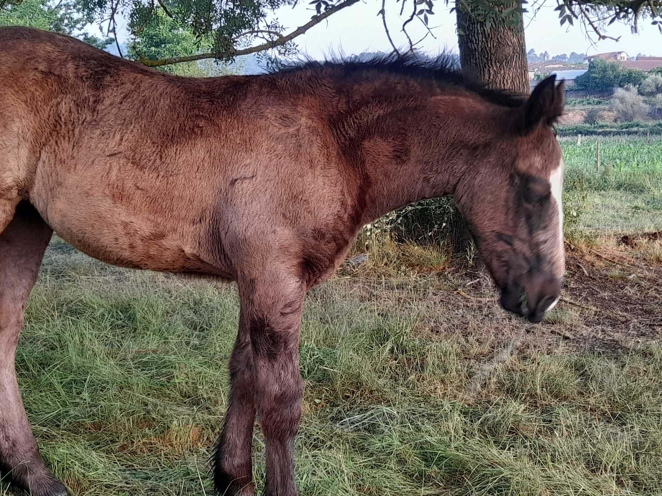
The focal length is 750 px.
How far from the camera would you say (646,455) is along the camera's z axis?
3632 mm

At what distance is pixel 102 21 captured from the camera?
7.06 meters

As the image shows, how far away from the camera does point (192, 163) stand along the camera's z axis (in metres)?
3.15

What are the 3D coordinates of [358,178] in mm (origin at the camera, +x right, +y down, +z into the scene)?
(121, -293, 3172)

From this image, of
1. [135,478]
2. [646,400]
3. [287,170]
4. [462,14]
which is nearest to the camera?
[287,170]

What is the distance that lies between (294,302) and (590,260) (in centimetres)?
608

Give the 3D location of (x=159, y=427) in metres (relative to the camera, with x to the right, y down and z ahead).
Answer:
(-0.92, 0.98, 4.19)

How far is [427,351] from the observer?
5237 millimetres

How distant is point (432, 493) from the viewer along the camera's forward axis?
3464 millimetres

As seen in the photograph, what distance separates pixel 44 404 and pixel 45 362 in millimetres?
714

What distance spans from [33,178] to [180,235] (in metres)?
0.69

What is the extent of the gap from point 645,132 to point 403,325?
47879 mm

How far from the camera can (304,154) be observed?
121 inches

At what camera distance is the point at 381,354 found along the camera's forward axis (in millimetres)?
5117

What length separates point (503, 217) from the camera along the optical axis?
3086 millimetres

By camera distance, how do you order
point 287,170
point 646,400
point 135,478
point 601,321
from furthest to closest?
point 601,321, point 646,400, point 135,478, point 287,170

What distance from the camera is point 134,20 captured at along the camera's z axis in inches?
273

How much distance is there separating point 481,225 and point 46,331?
370cm

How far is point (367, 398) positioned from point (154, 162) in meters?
2.13

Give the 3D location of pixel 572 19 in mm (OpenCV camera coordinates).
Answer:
(1372, -1299, 4180)

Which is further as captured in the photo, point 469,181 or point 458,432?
point 458,432

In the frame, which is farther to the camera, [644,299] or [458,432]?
[644,299]

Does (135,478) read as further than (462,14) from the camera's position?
No
